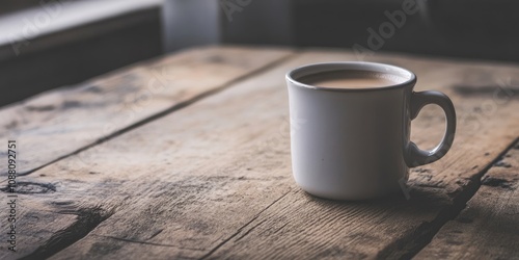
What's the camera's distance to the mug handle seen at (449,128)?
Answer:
85.7 centimeters
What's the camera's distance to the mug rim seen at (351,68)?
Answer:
89.3 centimeters
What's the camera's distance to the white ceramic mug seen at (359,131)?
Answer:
83.4 centimeters
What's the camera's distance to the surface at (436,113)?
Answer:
109.2 centimeters
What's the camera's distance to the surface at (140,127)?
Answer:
105.9 centimeters
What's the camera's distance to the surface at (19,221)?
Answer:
83.6 centimeters
